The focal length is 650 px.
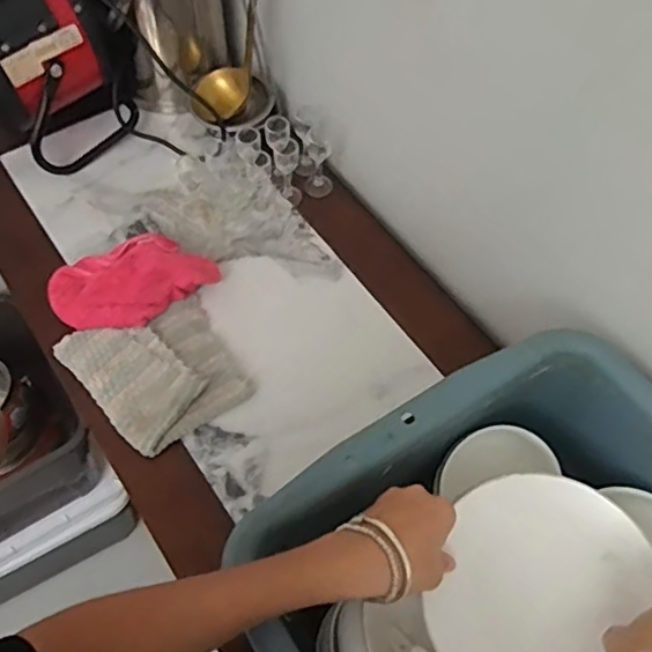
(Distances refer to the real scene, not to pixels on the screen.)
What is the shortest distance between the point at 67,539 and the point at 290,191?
0.815 meters

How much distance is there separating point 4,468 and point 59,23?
0.771 meters

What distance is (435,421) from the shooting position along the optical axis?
529mm

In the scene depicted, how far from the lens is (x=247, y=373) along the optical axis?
708 millimetres

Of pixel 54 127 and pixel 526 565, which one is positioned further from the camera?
pixel 54 127

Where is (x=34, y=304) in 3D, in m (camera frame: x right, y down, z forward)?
(-0.382, -0.027, 0.852)

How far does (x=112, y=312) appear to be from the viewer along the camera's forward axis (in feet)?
2.369

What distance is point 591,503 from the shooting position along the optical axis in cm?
51.6

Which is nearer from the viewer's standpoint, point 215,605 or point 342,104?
point 215,605

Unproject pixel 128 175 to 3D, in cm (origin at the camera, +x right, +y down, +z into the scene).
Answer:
(-26.2, -19.7, 88.4)

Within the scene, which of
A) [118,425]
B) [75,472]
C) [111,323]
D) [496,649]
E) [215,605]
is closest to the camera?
[215,605]

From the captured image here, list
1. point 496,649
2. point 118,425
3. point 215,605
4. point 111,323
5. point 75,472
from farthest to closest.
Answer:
point 75,472 → point 111,323 → point 118,425 → point 496,649 → point 215,605

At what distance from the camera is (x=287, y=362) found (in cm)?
74.1

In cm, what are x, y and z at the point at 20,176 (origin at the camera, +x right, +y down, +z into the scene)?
(-40.3, -19.4, 87.4)

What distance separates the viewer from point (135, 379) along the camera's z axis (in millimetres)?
677

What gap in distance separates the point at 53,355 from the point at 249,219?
294mm

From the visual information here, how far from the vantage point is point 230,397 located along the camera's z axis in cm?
68.9

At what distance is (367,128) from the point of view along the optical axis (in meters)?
0.821

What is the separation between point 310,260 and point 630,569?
487 millimetres

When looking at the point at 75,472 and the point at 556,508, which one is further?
the point at 75,472

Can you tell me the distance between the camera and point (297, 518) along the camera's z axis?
0.481 m

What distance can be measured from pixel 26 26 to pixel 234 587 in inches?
26.65

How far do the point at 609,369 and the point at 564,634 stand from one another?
0.225 metres
